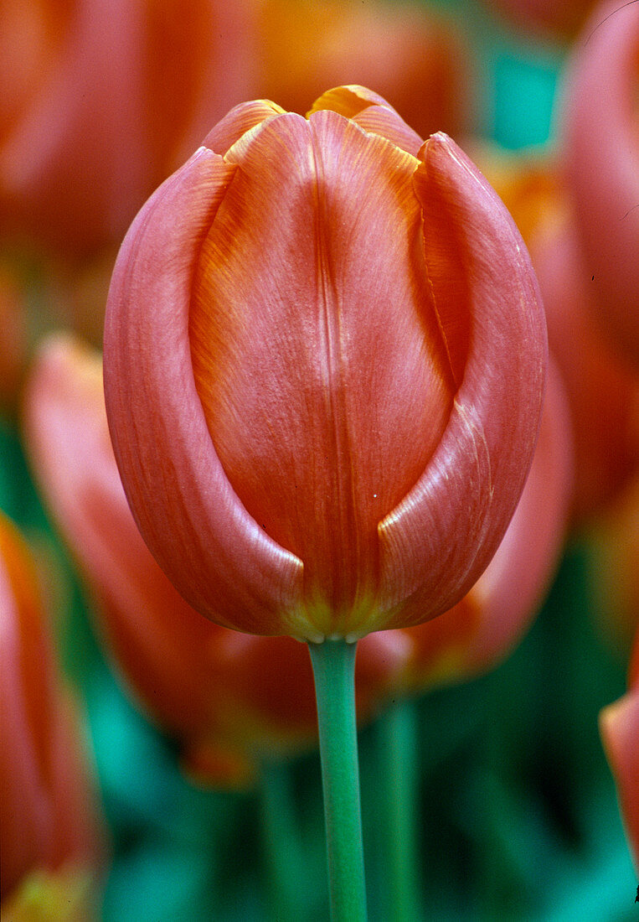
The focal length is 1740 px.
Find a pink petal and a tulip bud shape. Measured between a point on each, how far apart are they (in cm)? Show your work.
Pink petal: at (320, 347), depth ≈ 19.9 cm
Tulip bud shape: at (322, 372), depth ≈ 19.9 cm
Gap across the image ≈ 0.3 cm
Depth gap = 19.9 − 19.9 = 0.0 cm
Straight-line distance = √(gap across the image² + depth gap²) = √(0.3² + 0.0²) = 0.3 cm
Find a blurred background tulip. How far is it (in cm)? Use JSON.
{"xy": [153, 617], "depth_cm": 26.7}
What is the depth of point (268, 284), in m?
0.200
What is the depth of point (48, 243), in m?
0.373
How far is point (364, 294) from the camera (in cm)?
20.0
